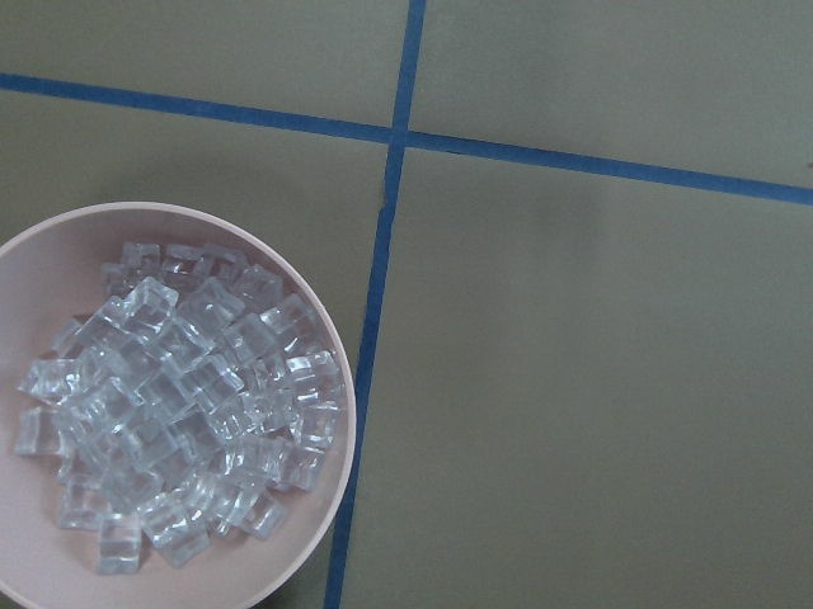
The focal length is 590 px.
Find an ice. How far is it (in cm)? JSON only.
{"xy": [41, 437], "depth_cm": 31.6}
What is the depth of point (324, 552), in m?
0.368
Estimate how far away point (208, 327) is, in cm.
30.8
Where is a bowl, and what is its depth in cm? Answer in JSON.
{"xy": [48, 263], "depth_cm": 29.2}
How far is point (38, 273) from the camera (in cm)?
29.3
